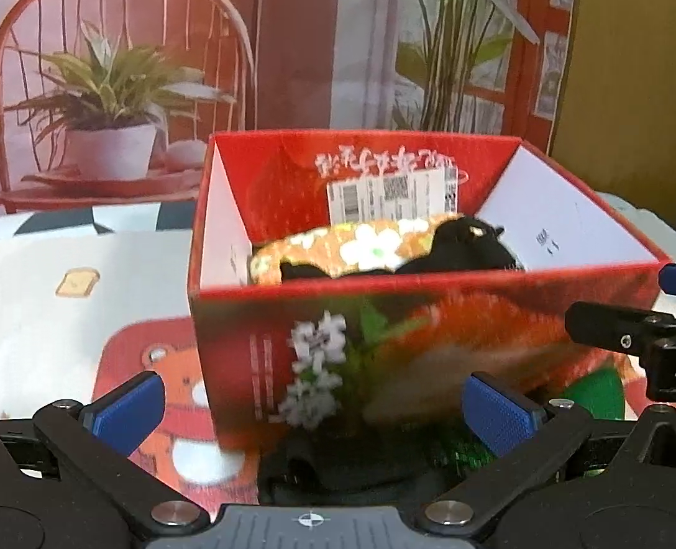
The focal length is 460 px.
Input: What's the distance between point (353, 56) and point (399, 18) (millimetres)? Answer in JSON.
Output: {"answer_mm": 86}
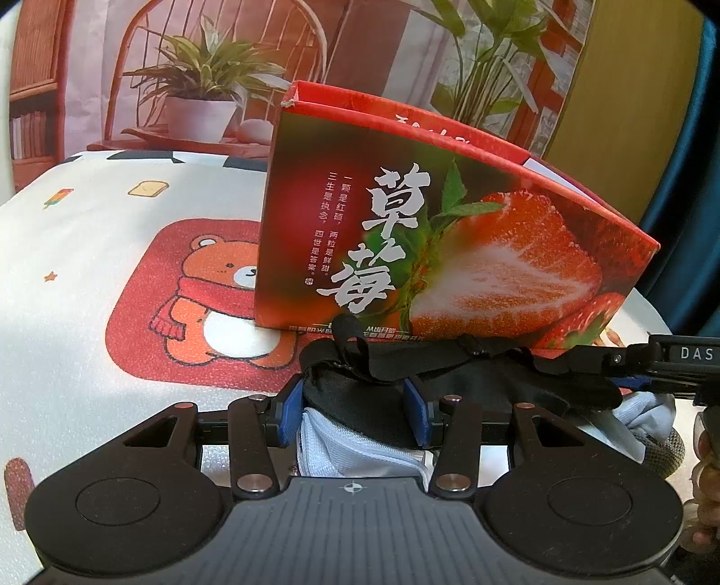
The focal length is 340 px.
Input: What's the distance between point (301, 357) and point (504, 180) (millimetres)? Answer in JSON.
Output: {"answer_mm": 133}
